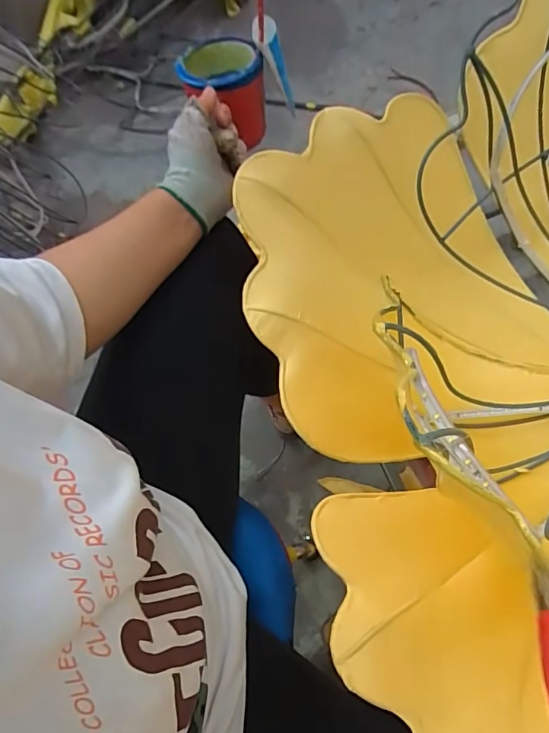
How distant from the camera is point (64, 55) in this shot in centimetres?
126.7

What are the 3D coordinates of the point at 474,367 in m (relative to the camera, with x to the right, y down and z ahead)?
(0.201, 0.009, 0.481)

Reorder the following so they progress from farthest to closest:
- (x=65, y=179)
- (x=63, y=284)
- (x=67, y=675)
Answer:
(x=65, y=179)
(x=63, y=284)
(x=67, y=675)

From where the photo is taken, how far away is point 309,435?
0.44 metres

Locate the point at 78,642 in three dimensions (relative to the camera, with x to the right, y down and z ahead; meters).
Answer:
(-0.094, 0.135, 0.215)

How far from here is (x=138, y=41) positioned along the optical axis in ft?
4.06

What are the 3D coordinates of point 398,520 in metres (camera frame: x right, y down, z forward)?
(0.114, 0.147, 0.420)

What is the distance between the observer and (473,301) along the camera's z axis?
0.61 meters

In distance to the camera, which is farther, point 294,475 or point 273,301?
point 294,475

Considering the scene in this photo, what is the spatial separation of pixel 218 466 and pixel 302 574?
0.916ft

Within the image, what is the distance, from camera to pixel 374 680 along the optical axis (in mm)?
269

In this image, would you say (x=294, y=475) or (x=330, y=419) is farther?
(x=294, y=475)

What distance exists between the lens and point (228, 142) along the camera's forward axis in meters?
0.53

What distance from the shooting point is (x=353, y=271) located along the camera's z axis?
525 mm

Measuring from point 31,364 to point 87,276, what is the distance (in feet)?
0.41

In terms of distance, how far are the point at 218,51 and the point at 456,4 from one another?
2.861ft

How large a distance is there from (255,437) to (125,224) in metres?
0.54

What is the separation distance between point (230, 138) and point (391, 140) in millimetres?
164

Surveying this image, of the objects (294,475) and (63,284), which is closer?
(63,284)

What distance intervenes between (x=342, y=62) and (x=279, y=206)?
806 mm

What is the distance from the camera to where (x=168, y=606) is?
12.02 inches

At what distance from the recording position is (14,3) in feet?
4.22

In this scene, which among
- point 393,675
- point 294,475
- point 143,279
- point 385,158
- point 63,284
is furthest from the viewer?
point 294,475
